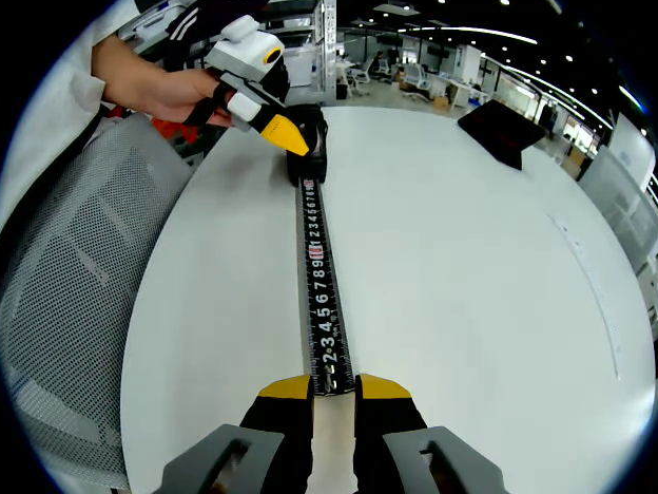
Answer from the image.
<question>what depth is the spot at pixel (210, 282) at
In cm, please. Answer in JSON.</question>
<answer>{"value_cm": 17.4}</answer>
<question>What's the depth of the spot at pixel (412, 148) in this frame, in cm? Answer in JSON.</question>
<answer>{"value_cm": 33.0}</answer>
<question>Which one is farther, camera-wise: the spot at pixel (378, 84) or the spot at pixel (346, 434)? Answer in JSON.</question>
<answer>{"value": "spot at pixel (378, 84)"}</answer>
<question>Depth estimate for the spot at pixel (404, 248), please. In cm, please. Answer in JSON.</question>
<answer>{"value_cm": 19.4}</answer>
<question>Work out how far the spot at pixel (456, 345) is from the camera's viewpoint. In cm, please. Answer in JSON.</question>
<answer>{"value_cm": 13.5}</answer>
